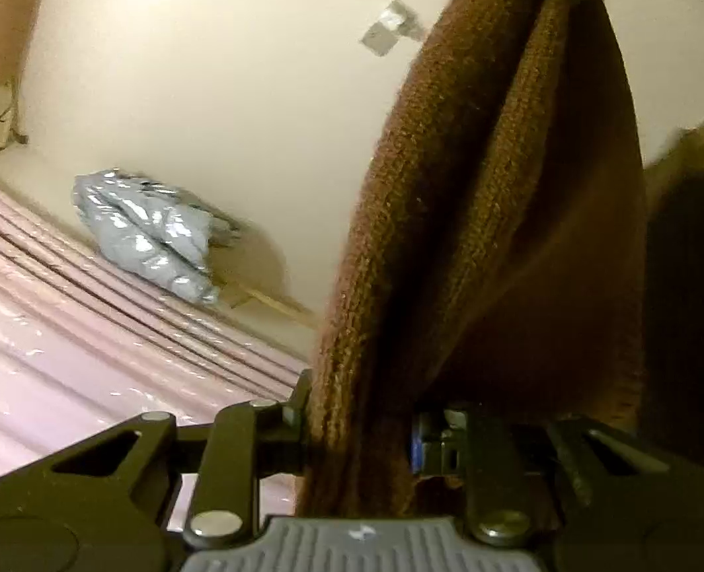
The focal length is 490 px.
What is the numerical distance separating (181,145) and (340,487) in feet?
5.397

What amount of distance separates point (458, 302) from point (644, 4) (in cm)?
142.3

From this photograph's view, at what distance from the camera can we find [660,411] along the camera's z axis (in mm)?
324

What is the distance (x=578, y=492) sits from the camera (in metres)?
0.068

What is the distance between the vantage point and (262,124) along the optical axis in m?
1.485

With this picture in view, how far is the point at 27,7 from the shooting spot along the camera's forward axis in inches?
47.44

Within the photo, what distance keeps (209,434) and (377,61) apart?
138.6 centimetres

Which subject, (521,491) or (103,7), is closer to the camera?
(521,491)

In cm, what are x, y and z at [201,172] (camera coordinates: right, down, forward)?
(-52.5, -39.0, 162.5)

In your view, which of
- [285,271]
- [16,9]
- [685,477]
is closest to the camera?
[685,477]

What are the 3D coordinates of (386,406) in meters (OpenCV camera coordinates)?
(0.008, 0.029, 0.118)

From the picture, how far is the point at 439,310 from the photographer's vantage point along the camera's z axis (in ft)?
0.368

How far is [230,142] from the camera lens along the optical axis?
1.535 m

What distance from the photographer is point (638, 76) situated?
1.178 m

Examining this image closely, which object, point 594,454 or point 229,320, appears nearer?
point 594,454

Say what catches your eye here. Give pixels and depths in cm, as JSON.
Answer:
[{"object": "cream wall", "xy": [239, 7], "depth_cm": 123.2}]

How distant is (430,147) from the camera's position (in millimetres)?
104

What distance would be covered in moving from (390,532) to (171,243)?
1737 mm
